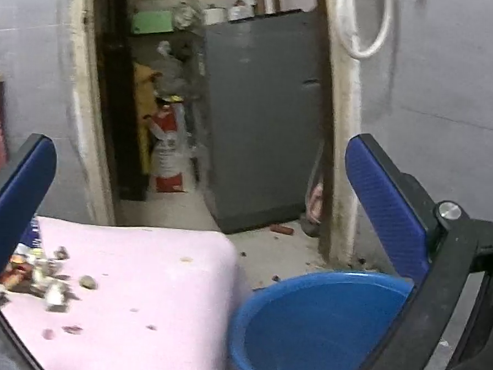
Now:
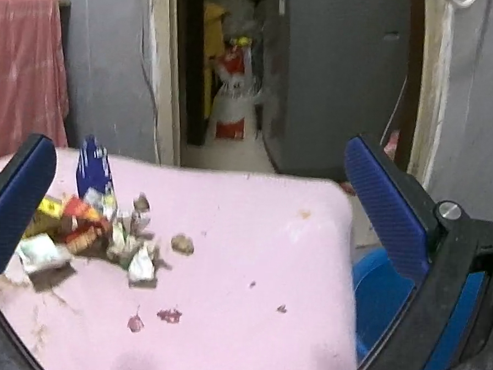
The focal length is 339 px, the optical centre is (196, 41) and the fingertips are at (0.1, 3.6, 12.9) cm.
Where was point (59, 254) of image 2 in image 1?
out of view
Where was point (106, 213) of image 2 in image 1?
[30, 261]
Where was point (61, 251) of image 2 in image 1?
out of view
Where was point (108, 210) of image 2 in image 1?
[32, 258]
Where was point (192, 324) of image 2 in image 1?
[89, 335]
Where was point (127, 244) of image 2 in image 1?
[45, 282]
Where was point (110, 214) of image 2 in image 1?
[33, 261]
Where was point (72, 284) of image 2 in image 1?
[6, 308]
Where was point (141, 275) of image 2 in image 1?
[53, 303]
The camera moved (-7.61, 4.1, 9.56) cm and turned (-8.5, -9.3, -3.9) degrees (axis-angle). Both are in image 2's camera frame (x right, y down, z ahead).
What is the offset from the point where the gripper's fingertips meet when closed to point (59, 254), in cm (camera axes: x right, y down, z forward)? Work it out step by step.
Match in image 1: out of view, so can't triangulate
Estimated depth ~ 22.3 cm
Right of the camera ~ -11.4 cm
Down from the camera ~ 17.6 cm
From the fingertips = (right, down, depth) - fingertips = (-11.4, 17.6, 22.3) - (0.1, 3.6, 12.9) = (-11.5, 14.0, 9.4) cm
Between the fingers? no
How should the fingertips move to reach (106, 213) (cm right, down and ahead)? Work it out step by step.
Match in image 1: (30, 261)
Lens distortion: too large to triangulate
Estimated depth ~ 27.1 cm
Right of the camera ~ -8.2 cm
Down from the camera ~ 15.6 cm
From the fingertips = (right, down, depth) - fingertips = (-8.2, 15.6, 27.1) - (0.1, 3.6, 12.9) = (-8.3, 12.0, 14.2) cm
Between the fingers? no
